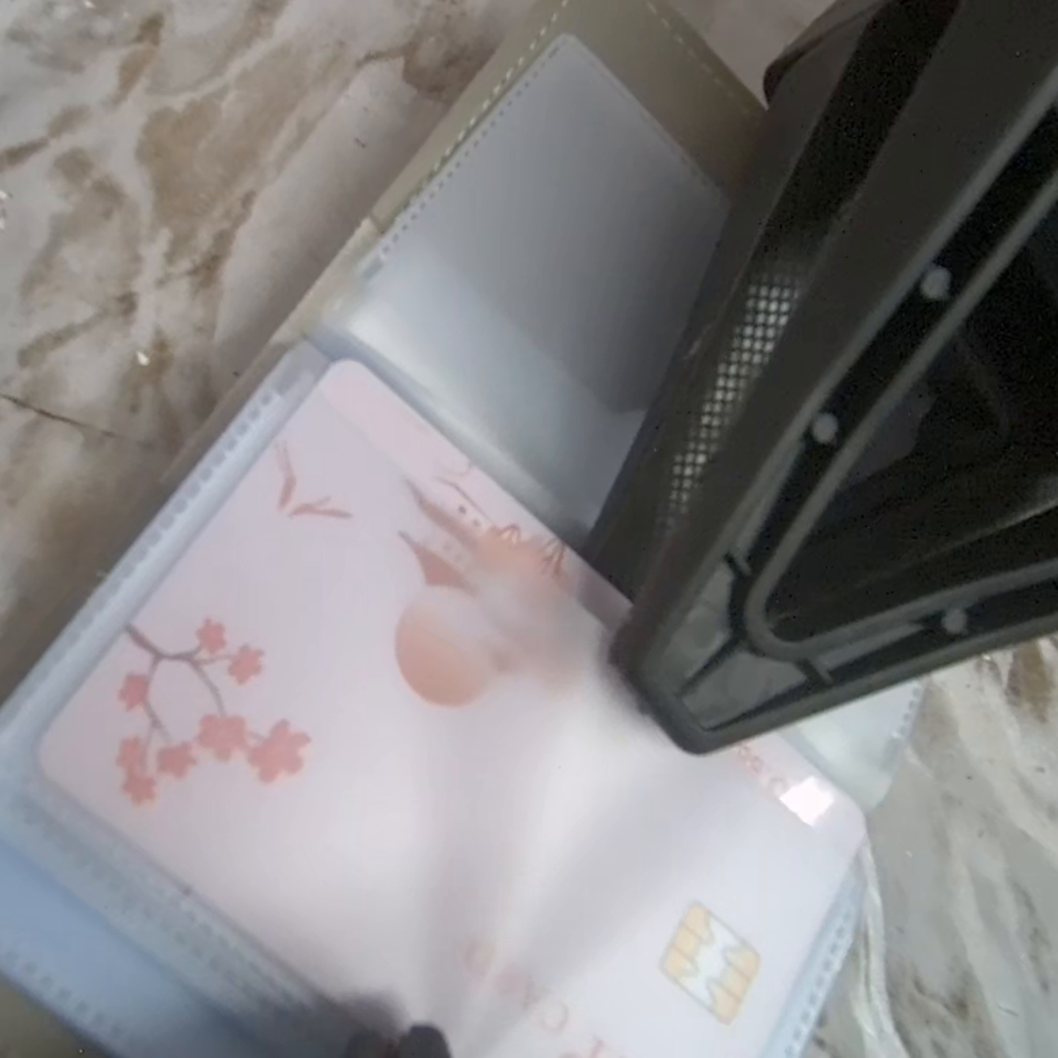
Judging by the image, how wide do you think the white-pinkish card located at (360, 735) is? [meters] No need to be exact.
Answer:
0.05 meters
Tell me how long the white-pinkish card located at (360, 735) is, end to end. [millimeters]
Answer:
83 millimeters
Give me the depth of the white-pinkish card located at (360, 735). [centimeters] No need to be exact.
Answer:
10 centimeters
